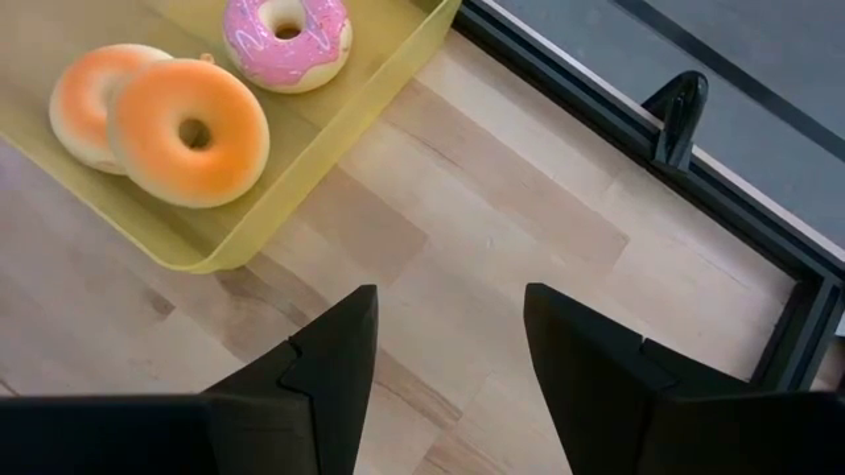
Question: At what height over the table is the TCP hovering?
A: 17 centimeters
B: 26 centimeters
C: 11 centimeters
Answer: A

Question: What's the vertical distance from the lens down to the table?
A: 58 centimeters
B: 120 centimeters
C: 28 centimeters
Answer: C

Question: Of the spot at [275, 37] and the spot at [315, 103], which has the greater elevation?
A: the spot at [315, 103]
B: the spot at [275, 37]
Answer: B

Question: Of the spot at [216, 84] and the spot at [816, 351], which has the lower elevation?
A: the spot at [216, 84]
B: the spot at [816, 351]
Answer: B

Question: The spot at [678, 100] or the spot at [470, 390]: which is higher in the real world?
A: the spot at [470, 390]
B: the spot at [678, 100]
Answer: B

